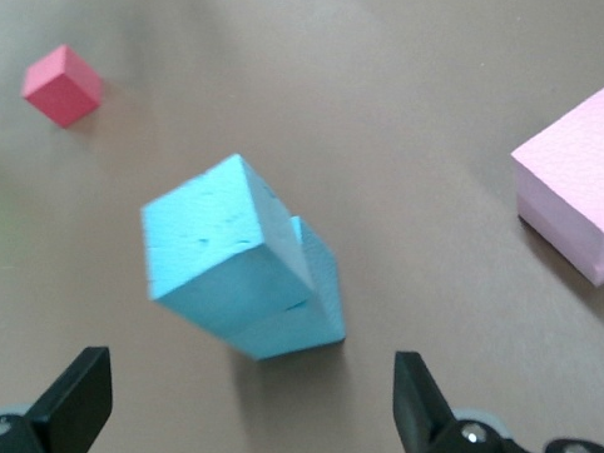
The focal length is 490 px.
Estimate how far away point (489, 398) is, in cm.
24.5
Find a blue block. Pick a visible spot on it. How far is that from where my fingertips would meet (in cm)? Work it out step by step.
Where the fingertips would meet: pixel (256, 361), depth ≈ 16.4 cm
Blue block: pixel (226, 260), depth ≈ 21.2 cm
Forward = object depth − fingertip depth = 21.2 − 16.4 = 4.8 cm
Right of the fingertips ≈ -1.7 cm
Down from the fingertips ≈ -2.6 cm
Total distance = √(forward² + right² + down²) = √(4.8² + (-1.7)² + (-2.6)²) = 5.7 cm
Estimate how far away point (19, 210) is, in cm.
53.2
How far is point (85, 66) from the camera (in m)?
0.591
